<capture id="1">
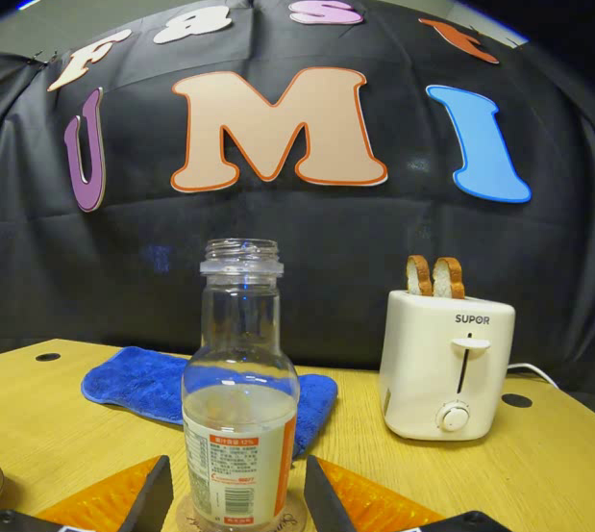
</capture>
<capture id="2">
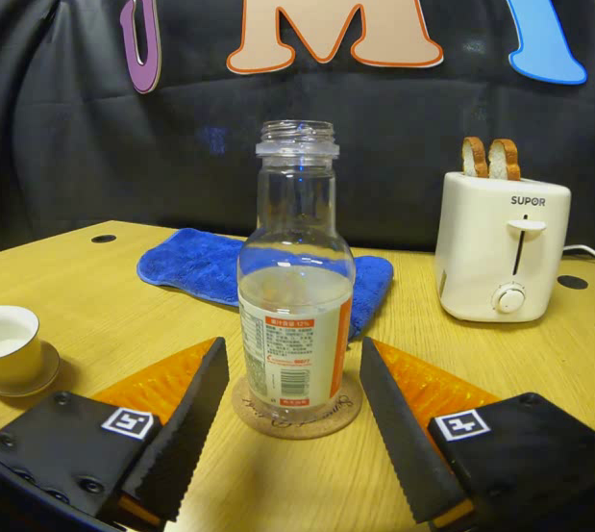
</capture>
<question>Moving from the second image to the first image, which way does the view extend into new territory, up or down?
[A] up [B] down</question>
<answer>A</answer>
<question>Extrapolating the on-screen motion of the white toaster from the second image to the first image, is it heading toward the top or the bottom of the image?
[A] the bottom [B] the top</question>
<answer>A</answer>
